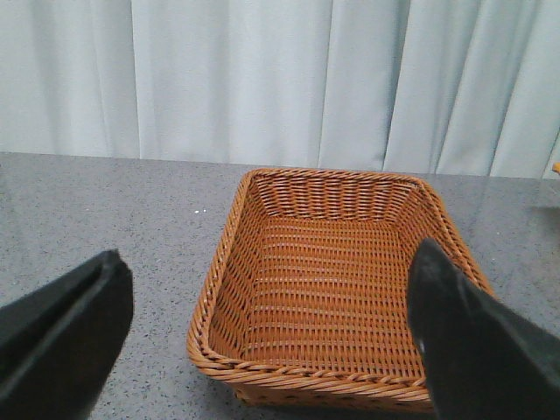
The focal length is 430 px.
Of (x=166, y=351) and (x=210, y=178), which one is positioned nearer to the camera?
(x=166, y=351)

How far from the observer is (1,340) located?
6.3 cm

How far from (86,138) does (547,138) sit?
0.784m

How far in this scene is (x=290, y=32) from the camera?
657 millimetres

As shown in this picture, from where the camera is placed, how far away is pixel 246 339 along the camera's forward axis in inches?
14.66

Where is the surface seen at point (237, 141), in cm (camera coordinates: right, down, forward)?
(-7.5, -8.6, 74.8)

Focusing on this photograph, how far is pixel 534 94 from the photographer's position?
69.0cm

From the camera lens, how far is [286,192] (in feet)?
1.881

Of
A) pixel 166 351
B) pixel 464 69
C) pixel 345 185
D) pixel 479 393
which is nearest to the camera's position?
pixel 479 393

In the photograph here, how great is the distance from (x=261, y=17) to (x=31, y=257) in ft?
1.482

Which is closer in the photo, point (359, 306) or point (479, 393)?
point (479, 393)

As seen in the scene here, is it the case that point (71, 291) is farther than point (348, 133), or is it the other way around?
point (348, 133)

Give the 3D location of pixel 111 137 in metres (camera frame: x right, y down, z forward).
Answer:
(-0.291, -0.091, 0.743)

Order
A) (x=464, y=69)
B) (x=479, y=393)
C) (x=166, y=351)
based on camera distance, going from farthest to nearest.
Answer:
(x=464, y=69) → (x=166, y=351) → (x=479, y=393)

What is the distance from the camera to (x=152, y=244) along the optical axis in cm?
52.4

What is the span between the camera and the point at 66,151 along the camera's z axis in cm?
76.2

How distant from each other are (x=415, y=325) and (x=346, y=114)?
2.086ft

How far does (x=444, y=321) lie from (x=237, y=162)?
695 millimetres

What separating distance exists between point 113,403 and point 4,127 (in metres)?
0.609

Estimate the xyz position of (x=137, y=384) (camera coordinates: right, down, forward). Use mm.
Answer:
(-114, 155, 346)

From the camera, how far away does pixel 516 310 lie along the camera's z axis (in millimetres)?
444

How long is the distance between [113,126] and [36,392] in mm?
724

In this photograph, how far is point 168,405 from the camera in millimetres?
330
